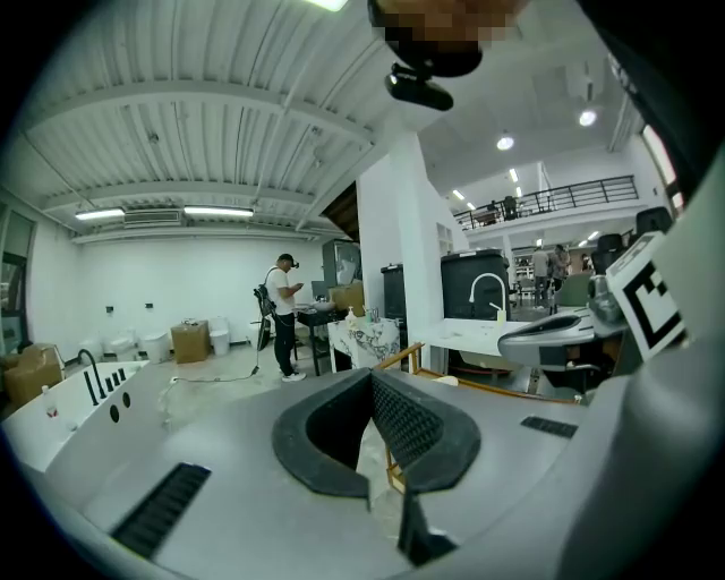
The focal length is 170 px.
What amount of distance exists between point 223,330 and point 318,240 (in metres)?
3.141

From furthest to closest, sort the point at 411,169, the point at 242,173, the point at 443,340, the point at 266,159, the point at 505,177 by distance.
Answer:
the point at 505,177 > the point at 242,173 > the point at 266,159 > the point at 411,169 > the point at 443,340

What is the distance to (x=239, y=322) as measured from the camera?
3166 millimetres

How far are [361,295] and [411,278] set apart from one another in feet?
3.207

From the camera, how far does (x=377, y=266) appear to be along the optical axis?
2034mm

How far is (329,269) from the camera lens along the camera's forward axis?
2.907m

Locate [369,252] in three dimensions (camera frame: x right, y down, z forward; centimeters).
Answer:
(5.1, -43.6, 202.8)

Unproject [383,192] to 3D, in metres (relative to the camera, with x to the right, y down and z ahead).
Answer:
(0.230, -1.248, 2.040)

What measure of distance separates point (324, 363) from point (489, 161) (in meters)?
7.292

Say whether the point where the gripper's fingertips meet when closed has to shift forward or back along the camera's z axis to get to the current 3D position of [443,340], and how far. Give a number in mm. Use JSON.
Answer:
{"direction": "forward", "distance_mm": 737}

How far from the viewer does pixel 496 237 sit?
4869 mm

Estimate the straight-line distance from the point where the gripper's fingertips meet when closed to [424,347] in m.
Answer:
1.249

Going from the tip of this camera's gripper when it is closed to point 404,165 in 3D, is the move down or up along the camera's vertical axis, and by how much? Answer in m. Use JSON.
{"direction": "up", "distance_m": 1.070}

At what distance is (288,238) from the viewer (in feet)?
12.855

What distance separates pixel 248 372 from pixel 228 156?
114.01 inches

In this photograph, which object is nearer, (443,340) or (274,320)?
(443,340)

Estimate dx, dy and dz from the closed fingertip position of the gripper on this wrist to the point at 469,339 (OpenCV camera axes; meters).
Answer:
(0.615, 0.254, 0.804)

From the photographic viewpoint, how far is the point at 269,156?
1.534m

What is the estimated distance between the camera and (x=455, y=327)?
1.070 m

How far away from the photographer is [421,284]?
3.948 ft

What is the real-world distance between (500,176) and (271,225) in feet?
24.449

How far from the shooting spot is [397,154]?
4.167 feet

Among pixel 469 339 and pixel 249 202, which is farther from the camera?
pixel 249 202

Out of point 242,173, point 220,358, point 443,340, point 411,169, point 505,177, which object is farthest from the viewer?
point 505,177

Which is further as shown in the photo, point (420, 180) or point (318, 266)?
point (318, 266)

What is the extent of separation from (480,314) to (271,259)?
405.4cm

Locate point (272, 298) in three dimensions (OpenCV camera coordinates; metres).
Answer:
(-1.087, 0.121, 1.850)
